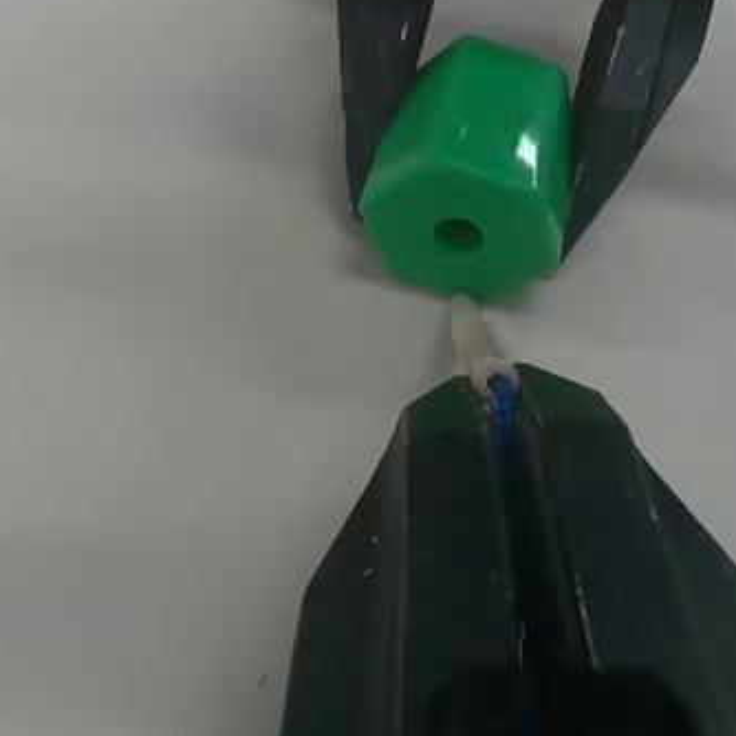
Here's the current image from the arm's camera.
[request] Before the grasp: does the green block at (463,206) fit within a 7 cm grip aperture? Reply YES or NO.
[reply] YES
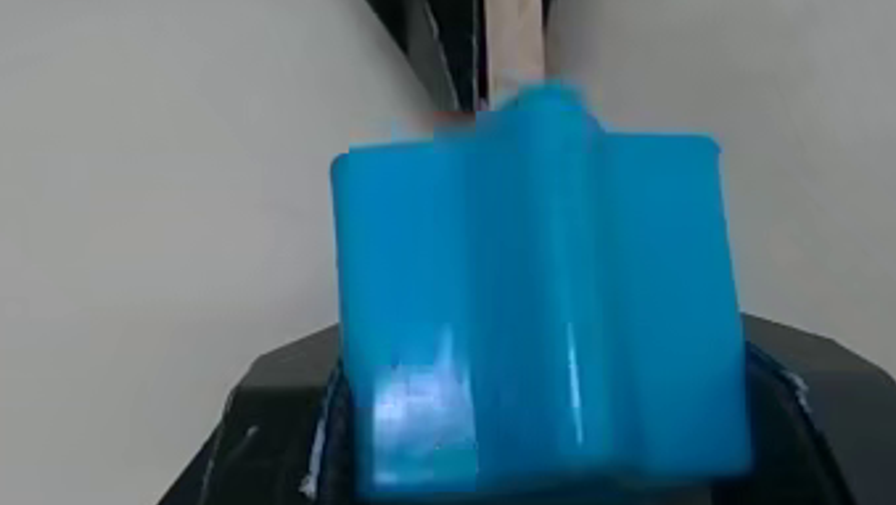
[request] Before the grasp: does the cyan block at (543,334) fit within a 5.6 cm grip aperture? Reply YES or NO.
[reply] YES
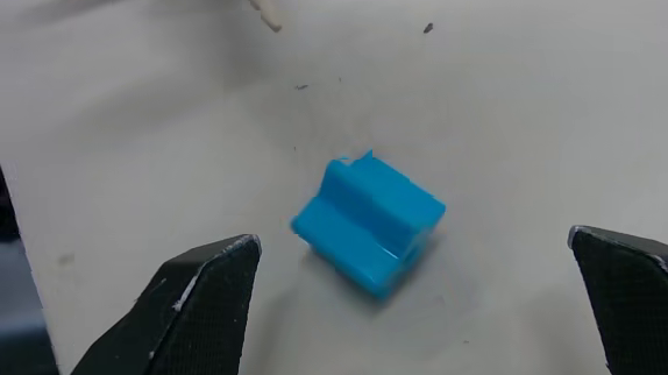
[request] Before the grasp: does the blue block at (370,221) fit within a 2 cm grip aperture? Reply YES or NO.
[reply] NO
